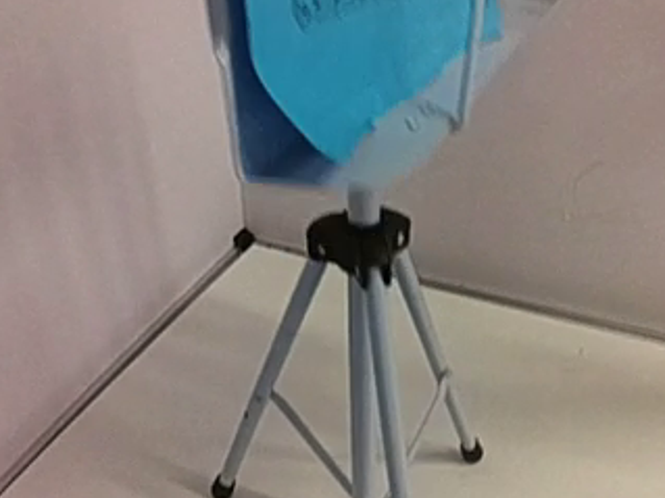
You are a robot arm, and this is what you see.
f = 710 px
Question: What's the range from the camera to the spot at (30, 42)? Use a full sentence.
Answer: Judging by eye, the spot at (30, 42) is 58.2 cm from the camera.

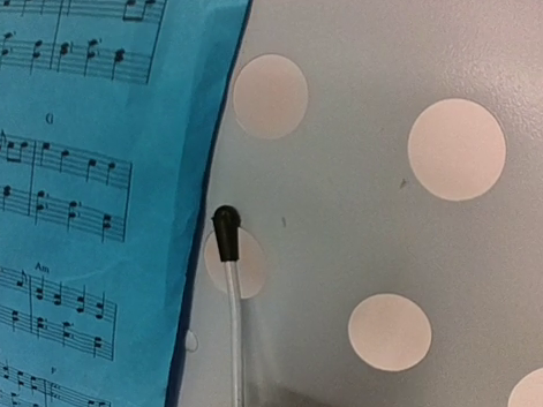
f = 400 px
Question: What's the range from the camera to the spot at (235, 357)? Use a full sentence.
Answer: Judging by eye, the spot at (235, 357) is 9.7 cm from the camera.

